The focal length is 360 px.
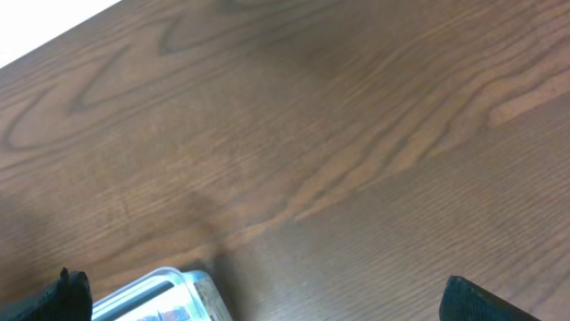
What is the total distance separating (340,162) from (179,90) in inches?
8.13

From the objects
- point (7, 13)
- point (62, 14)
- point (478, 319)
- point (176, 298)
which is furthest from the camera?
point (62, 14)

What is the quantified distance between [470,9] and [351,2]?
0.418 ft

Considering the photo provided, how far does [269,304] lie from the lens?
36.3 cm

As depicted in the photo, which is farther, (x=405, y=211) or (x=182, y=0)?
(x=182, y=0)

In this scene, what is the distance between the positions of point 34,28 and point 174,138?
225mm

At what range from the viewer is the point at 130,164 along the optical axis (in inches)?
16.09

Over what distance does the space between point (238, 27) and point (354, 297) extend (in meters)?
0.329

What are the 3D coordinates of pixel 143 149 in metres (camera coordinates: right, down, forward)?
(-0.167, -0.014, 0.410)

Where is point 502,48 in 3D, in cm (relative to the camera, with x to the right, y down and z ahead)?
(22.8, -11.7, 38.7)

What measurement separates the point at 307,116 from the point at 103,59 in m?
0.269

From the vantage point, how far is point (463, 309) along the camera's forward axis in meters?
0.085

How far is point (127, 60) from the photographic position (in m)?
0.434

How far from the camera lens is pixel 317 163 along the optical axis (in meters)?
0.385

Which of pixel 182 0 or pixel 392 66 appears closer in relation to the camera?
pixel 392 66

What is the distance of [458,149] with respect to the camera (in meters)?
0.372

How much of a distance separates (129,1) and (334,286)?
1.396 feet

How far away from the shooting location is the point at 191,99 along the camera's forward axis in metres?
0.415

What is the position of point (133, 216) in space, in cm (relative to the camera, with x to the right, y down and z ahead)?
(-17.4, 6.5, 39.6)

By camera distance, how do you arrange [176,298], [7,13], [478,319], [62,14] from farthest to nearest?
[62,14] → [7,13] → [176,298] → [478,319]

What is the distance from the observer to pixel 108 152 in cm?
41.4

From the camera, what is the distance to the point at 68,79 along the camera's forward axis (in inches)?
17.26

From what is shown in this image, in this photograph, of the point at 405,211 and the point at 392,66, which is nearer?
the point at 405,211
